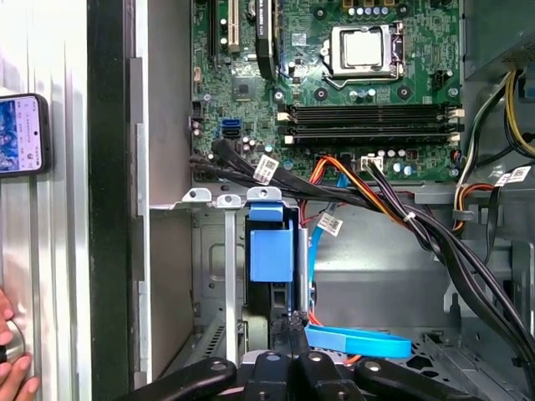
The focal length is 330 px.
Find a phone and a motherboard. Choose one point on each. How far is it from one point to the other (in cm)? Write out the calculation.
Phone: at (22, 134), depth ≈ 32.3 cm
Motherboard: at (334, 100), depth ≈ 30.1 cm
Offset across the image ≈ 30.5 cm
Depth offset = 32.3 - 30.1 = 2.2 cm
Total distance = √(offset across the image² + depth offset²) = √(30.5² + 2.2²) = 30.6 cm
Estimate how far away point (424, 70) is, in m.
0.30
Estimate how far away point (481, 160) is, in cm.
30.1
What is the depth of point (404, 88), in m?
0.30
